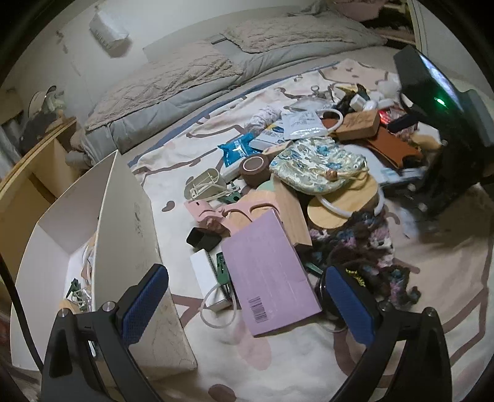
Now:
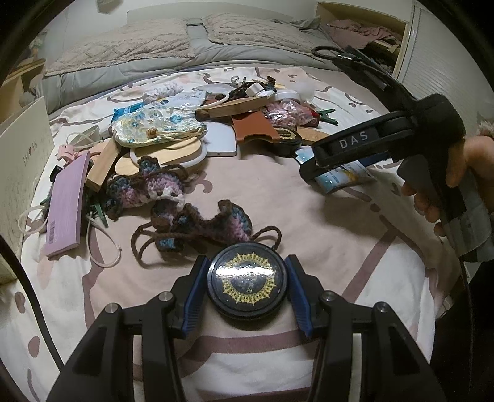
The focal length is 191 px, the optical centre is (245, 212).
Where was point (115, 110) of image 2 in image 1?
[220, 147]
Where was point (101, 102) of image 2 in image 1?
[181, 141]
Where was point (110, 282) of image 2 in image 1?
hidden
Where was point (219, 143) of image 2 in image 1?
[376, 170]
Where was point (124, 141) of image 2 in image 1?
[313, 189]
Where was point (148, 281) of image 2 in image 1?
hidden
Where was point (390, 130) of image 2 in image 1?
moved
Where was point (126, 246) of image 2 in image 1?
hidden
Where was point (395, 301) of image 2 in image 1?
out of view
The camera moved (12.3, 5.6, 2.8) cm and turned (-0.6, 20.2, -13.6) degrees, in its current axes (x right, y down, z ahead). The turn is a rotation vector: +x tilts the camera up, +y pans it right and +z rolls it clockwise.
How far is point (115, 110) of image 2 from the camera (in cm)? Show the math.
Match in image 1: (220, 147)
Lens distortion: too large to triangulate
Depth ≈ 25.2 cm
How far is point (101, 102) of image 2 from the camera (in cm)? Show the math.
Match in image 1: (181, 141)
Lens distortion: too large to triangulate
Depth ≈ 30.9 cm
